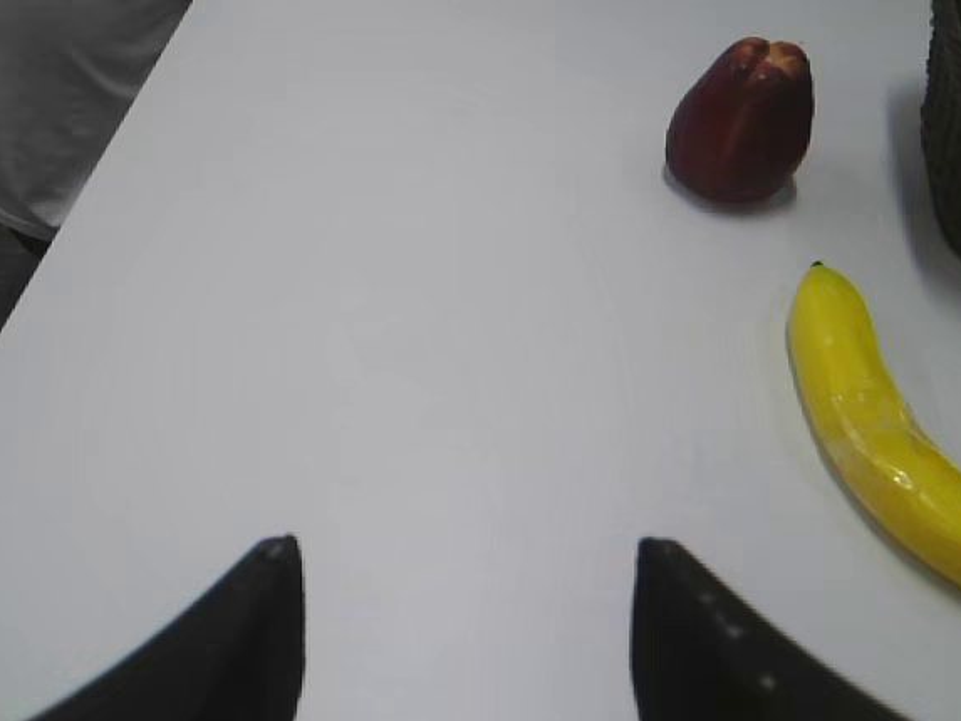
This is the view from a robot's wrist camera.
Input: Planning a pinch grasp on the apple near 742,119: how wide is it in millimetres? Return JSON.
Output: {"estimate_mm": 62}
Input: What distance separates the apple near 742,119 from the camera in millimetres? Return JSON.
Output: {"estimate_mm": 387}
